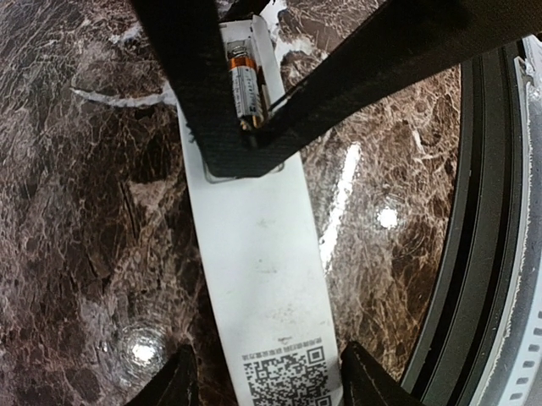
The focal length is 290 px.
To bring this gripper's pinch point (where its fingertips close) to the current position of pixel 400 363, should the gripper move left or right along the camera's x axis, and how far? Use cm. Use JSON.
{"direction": "right", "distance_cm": 5.7}

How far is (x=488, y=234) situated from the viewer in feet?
0.39

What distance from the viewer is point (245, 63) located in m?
0.09

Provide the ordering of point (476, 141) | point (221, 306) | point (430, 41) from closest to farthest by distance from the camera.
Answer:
point (430, 41) → point (221, 306) → point (476, 141)

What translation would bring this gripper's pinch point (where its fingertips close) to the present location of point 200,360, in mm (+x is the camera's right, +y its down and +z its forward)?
(-26, 4, 3)

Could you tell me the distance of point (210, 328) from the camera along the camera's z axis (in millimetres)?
98

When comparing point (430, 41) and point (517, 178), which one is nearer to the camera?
point (430, 41)

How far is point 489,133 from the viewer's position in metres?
0.13

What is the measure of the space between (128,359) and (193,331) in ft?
0.10

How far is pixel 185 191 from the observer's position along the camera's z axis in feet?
0.34

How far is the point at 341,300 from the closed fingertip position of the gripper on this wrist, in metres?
0.04

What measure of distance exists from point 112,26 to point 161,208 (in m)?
0.10

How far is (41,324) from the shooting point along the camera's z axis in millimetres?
88

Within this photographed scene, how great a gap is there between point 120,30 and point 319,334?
151 mm

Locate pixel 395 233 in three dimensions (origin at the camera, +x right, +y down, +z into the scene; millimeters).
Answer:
(54, 12, 111)

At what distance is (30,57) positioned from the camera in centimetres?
10.2

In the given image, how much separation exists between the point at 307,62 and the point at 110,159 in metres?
0.09

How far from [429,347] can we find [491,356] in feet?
0.17

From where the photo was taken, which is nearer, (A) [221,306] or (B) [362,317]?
(A) [221,306]

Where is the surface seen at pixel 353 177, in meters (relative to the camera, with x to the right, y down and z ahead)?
(0.036, -0.011, 0.112)

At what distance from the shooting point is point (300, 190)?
0.279 feet

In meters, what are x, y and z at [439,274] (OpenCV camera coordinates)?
(0.078, 0.032, 0.112)

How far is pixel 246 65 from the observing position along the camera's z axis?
0.09m

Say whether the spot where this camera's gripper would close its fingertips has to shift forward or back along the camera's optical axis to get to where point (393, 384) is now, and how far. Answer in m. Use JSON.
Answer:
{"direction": "back", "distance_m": 0.031}

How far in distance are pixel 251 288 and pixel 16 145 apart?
121mm

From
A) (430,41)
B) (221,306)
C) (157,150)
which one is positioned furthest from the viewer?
(157,150)
